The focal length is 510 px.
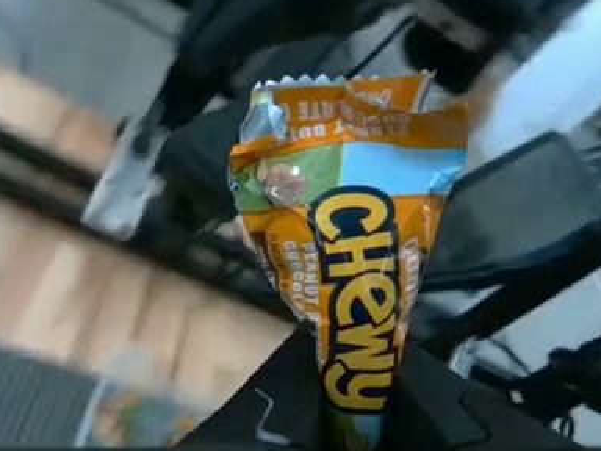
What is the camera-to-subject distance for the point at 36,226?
47.0 cm

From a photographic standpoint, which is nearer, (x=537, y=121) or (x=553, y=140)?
(x=553, y=140)

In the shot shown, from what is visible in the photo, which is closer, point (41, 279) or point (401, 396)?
point (401, 396)

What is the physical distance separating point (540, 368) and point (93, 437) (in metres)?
0.642

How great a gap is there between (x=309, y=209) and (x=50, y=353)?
0.399m

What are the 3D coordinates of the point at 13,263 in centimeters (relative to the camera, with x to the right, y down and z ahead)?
(-24.9, 3.3, 43.3)

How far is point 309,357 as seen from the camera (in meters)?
0.083

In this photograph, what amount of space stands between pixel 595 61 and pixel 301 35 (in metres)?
4.477

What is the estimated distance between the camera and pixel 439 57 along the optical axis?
9.00 inches

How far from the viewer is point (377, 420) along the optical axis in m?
0.079

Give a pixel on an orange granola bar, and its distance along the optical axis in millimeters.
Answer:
[341,263], 76 millimeters

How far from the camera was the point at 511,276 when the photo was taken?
1.748 ft

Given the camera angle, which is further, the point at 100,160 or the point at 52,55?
the point at 52,55

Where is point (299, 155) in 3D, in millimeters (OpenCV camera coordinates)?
(0, -11, 79)

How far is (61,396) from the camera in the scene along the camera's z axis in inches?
15.22

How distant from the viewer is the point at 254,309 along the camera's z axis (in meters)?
0.568

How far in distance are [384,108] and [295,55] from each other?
1.397ft

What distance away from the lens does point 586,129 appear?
4.506 m
